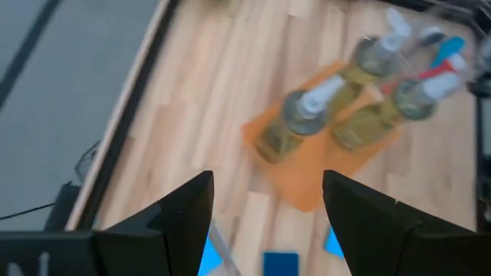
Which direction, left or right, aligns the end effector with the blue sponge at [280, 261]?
Right, that's it.
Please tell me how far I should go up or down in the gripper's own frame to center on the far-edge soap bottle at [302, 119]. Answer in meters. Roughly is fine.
Go 0.02 m down.
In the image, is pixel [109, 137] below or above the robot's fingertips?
In the image, pixel [109, 137] is above the robot's fingertips.
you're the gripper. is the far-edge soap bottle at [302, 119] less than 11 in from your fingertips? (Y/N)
Y.
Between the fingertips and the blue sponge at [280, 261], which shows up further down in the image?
In the image, the blue sponge at [280, 261] appears further down.
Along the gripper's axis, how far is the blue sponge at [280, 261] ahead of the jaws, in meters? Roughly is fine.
0.24 m in the pointing direction.
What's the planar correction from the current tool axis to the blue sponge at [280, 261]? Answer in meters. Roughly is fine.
Move 0.05 m right and 0.30 m down.
